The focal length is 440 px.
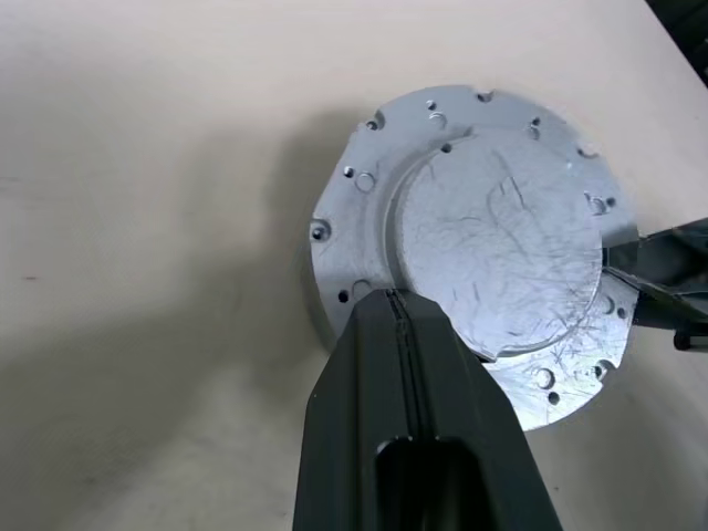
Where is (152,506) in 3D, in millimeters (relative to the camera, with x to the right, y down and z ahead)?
(-44, 52, 93)

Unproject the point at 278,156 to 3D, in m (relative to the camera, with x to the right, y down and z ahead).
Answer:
(-0.024, -0.035, 0.139)

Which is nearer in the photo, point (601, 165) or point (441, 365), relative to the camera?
point (441, 365)

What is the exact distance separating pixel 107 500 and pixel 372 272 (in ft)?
0.248

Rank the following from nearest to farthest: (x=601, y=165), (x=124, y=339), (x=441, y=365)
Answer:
(x=441, y=365) < (x=124, y=339) < (x=601, y=165)

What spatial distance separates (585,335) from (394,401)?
0.078 metres

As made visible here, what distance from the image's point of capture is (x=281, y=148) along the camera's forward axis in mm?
141

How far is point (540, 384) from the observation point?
11.0cm

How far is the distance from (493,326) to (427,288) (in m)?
0.019

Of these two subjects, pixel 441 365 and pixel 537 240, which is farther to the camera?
pixel 537 240

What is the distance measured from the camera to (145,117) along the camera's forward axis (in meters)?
0.122

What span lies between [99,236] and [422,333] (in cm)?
8.3

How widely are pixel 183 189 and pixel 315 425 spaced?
8.4 centimetres

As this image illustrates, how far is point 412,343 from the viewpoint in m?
0.070

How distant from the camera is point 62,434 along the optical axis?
3.56 inches

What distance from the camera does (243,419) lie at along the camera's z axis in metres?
0.108

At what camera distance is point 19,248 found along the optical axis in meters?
0.097

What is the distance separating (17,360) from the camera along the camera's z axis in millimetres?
91

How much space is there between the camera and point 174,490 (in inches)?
3.79

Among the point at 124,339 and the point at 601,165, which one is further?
the point at 601,165

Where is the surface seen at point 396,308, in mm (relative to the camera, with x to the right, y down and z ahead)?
(8, 8, 84)

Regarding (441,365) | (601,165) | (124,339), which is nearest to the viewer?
(441,365)
